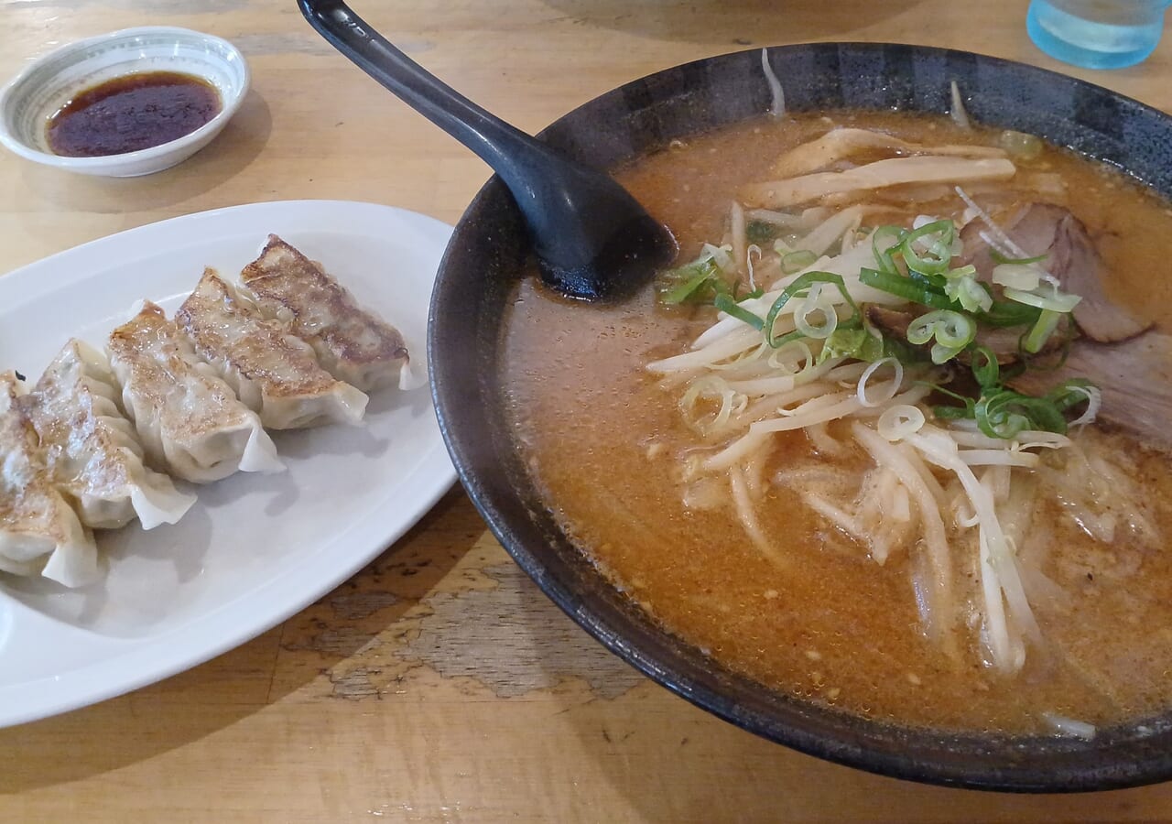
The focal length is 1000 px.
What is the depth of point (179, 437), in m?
0.277
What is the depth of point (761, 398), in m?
0.265
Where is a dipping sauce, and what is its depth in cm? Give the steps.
Position in the image: (133, 113)
Opposite edges: (46, 135), (217, 92)
Apparent size = √((217 - 46)² + (135 - 92)²) = 176 px
Real size ≈ 7.2 cm
Depth = focal length · real size / apparent size = 1000 · 7.2 / 176 = 40.9 cm
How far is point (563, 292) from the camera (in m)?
0.297
